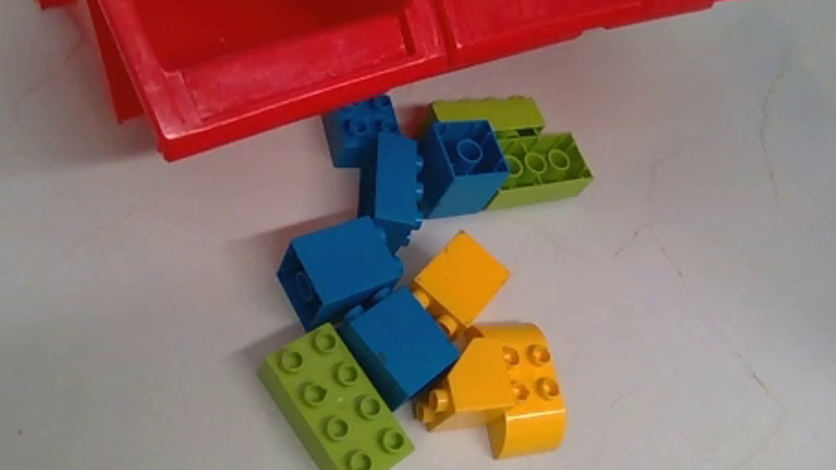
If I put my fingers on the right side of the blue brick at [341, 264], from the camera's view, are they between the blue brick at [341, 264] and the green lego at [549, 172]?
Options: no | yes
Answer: yes
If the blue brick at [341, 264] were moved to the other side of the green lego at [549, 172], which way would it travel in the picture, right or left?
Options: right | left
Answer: right
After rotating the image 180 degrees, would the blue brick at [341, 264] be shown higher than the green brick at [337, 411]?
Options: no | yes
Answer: no
